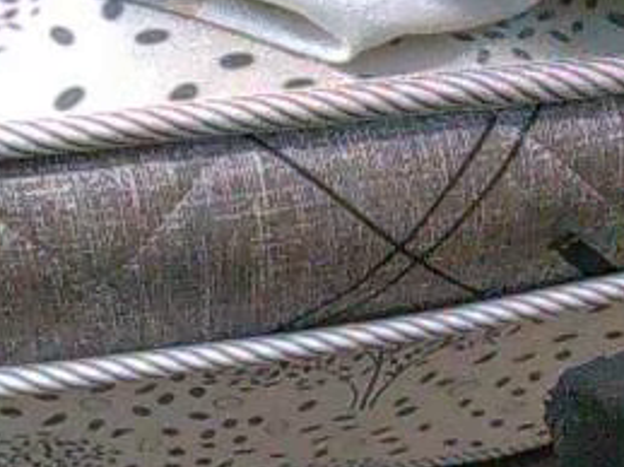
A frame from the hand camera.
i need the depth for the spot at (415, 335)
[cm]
Around 28.1 cm

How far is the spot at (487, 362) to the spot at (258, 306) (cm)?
Around 9.9 cm

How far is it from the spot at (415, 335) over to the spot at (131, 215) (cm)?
Around 9.2 cm

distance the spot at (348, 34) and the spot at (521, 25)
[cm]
Around 4.9 cm

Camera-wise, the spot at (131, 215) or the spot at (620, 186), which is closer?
The spot at (131, 215)

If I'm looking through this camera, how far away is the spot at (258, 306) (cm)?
Around 26.2 cm

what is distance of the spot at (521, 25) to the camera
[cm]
Around 26.5 cm

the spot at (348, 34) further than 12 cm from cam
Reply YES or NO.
YES

